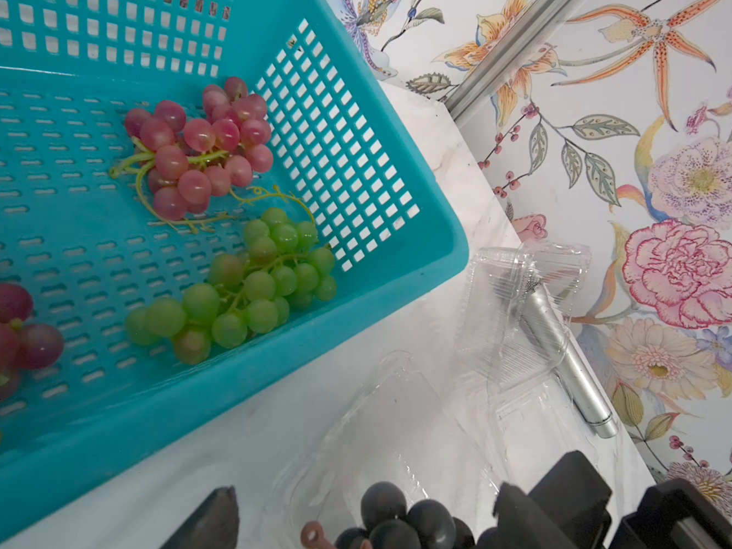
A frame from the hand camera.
Left of the end effector or right of it, where's the silver cylinder near <565, 367>? Tell me briefly.
Right.
Project the fingertip-to-silver cylinder near <565, 367> vector onto the approach axis: how long is it? Tell me briefly.
Something like 0.319 m.
